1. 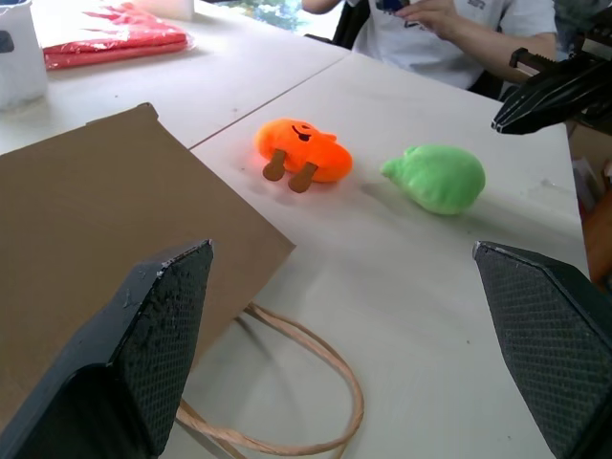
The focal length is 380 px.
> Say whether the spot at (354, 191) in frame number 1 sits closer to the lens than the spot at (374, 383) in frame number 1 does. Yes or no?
no
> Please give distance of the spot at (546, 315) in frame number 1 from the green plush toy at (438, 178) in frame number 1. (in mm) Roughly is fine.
about 289 mm
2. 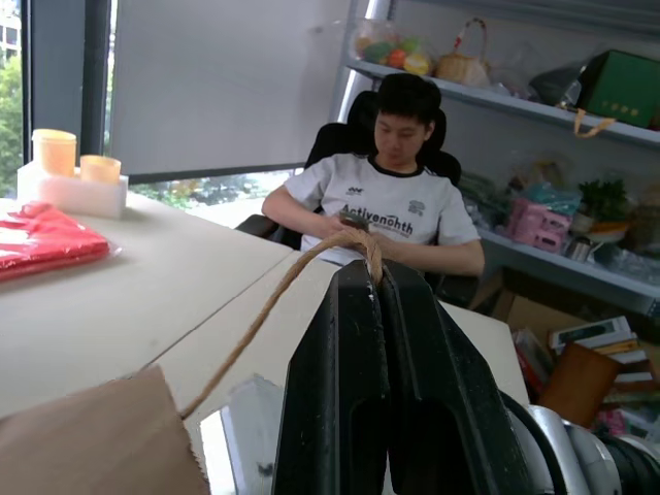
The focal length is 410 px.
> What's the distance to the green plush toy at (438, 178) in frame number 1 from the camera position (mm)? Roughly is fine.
about 343 mm
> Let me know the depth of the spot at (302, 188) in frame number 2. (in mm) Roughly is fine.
about 1179 mm
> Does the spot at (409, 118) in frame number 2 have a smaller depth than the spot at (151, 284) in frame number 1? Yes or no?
no
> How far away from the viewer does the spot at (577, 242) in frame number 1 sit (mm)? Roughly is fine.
about 381 mm
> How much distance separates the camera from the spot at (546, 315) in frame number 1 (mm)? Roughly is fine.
about 72 mm
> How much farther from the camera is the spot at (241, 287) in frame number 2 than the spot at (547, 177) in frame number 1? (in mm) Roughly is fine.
95 mm
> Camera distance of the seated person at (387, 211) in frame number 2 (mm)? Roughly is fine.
about 1104 mm
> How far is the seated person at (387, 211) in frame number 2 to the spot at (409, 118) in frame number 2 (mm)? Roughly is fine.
about 248 mm
